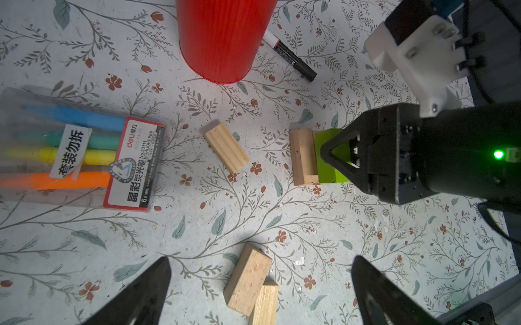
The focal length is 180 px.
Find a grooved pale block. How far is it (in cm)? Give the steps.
Pixel: (226, 148)
Edges: (212, 128), (241, 167)
Span in the image = √((241 − 212)² + (167 − 128)²) = 49 px
Real span ≈ 5.9 cm
Distance from the camera = focal length × real span / span in the image = 180 × 5.9 / 49 = 21.7 cm
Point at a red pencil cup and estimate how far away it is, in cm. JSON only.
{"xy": [221, 26], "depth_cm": 17.7}
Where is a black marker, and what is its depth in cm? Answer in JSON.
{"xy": [270, 38], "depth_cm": 29.0}
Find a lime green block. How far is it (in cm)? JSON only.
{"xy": [330, 175], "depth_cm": 22.7}
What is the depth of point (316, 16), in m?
0.352
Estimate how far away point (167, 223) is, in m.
0.213
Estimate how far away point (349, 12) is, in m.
0.387
